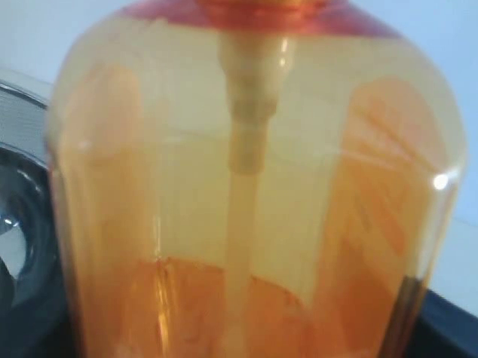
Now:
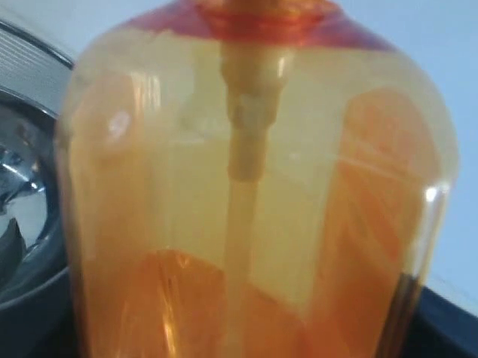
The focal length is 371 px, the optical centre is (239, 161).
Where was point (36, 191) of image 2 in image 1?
[11, 227]
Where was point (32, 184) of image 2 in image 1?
[6, 220]
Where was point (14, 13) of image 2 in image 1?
out of view
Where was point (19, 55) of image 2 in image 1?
out of view
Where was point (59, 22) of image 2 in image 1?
[12, 55]
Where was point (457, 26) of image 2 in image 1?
out of view
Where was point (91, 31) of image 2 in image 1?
[45, 55]
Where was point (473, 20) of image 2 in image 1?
out of view
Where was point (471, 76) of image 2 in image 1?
[430, 8]
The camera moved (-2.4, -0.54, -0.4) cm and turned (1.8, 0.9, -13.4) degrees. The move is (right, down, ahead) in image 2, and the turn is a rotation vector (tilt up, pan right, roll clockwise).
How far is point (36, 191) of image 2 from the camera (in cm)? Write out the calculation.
Same point in image 1: (11, 227)
Lens distortion: small
Corrected for the turn = (11, 227) rotated by (-1.8, -0.9, 13.4) degrees = (-9, 183)
Disparity in x = -9 - 36 = -45 px
Pixels from centre = -9 - 239 = -248 px
Depth = (focal length * move right - pixels from centre * move ahead) / disparity = (371 * (-2.4) - (-248) * (-0.4)) / (-45) = (-890.4 - 99.2) / (-45) = -989.6 / (-45) = 22.0 cm
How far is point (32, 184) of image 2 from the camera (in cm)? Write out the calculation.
Same point in image 1: (6, 220)
Lens distortion: small
Corrected for the turn = (6, 220) rotated by (-1.8, -0.9, 13.4) degrees = (-12, 175)
Disparity in x = -12 - 32 = -44 px
Pixels from centre = -12 - 239 = -251 px
Depth = (focal length * move right - pixels from centre * move ahead) / disparity = (371 * (-2.4) - (-251) * (-0.4)) / (-44) = (-890.4 - 100.4) / (-44) = -990.8 / (-44) = 22.5 cm
